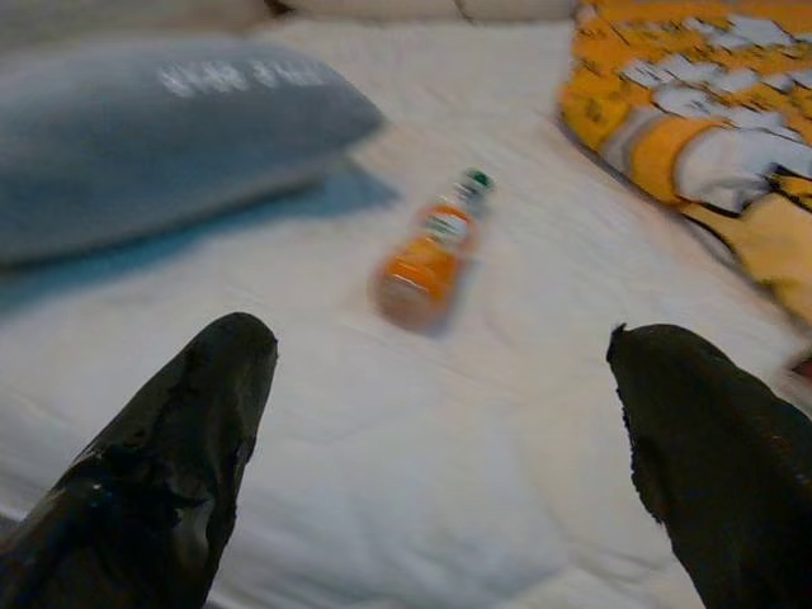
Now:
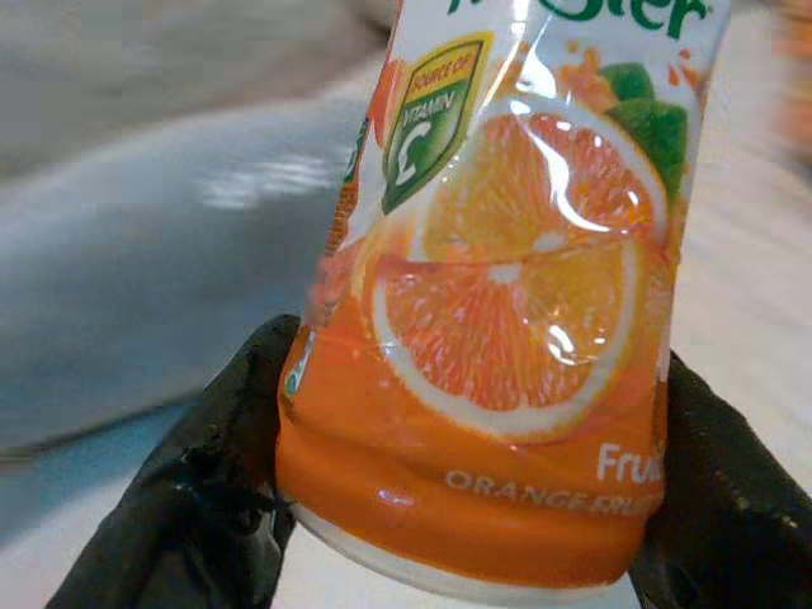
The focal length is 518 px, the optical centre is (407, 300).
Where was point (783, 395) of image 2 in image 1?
[519, 232]
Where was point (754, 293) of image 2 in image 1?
[519, 188]
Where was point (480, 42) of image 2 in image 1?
out of view
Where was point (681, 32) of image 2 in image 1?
out of view
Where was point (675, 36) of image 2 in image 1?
out of view
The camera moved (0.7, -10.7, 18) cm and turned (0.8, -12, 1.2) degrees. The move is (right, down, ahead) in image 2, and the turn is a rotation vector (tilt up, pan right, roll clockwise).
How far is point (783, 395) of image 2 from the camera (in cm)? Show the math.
Same point in image 1: (519, 232)
Lens distortion: small
With the camera's turn undone = (519, 232) rotated by (-0.8, 12, -1.2) degrees = (638, 231)
Shift in y = 231 − 395 = -164 px
Pixels from centre = 231 − 300 = -69 px
Depth = (focal length × move down − pixels from centre × move ahead) ÷ shift = (518 × (-10.7) − (-69) × 18) ÷ (-164) = (-5542.6 − (-1242)) ÷ (-164) = -4300.6 ÷ (-164) = 26.2 cm
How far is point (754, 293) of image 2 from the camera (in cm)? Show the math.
Same point in image 1: (519, 188)
Lens distortion: small
With the camera's turn undone = (519, 188) rotated by (-0.8, 12, -1.2) degrees = (637, 184)
Shift in x = 637 − 754 = -117 px
Pixels from centre = 637 − 407 = 230 px
Depth = (focal length × move right − pixels from centre × move ahead) ÷ shift = (518 × 0.7 − 230 × 18) ÷ (-117) = (362.6 − 4140) ÷ (-117) = -3777.4 ÷ (-117) = 32.3 cm
